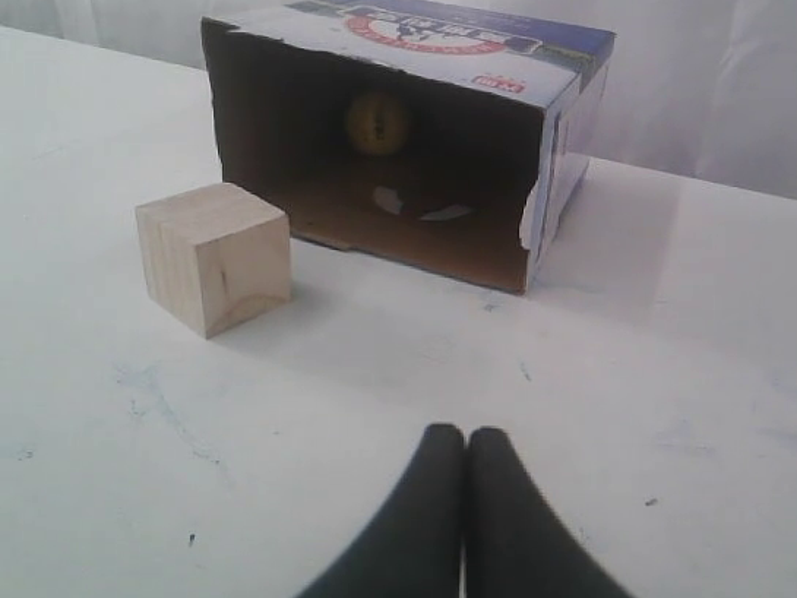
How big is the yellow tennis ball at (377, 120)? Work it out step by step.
Real span ≈ 5.6 cm
Edge pixels: (377, 92), (377, 155)
Apparent span = 155 - 92 = 63 px
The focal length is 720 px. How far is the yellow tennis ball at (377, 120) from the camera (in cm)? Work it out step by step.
Depth = focal length × real span / apparent span = 720 × 5.6 / 63 = 64.0 cm
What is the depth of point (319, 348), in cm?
42.0
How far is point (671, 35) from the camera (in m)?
0.709
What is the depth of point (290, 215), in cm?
54.5
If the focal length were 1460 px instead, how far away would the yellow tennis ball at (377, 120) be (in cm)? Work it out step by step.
Depth = focal length × real span / apparent span = 1460 × 5.6 / 63 = 129.8 cm
